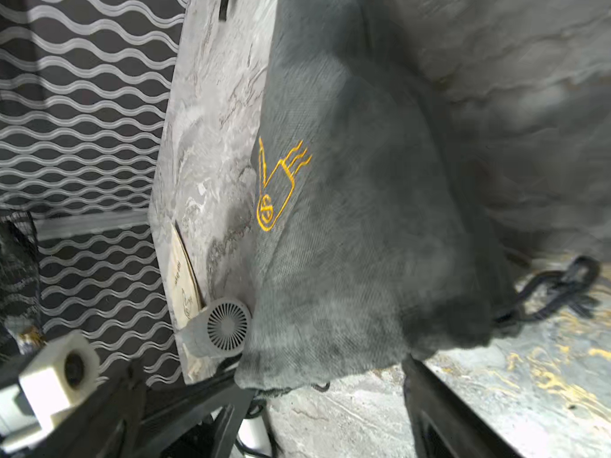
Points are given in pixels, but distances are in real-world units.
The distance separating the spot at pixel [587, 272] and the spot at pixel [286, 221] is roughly 131 millimetres.
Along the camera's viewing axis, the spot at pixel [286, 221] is 157 millimetres out.
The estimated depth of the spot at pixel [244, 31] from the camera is 318 millimetres.
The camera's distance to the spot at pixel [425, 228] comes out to 117 millimetres.
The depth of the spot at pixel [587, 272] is 140 millimetres.
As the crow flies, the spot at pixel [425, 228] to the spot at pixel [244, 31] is 309 millimetres.
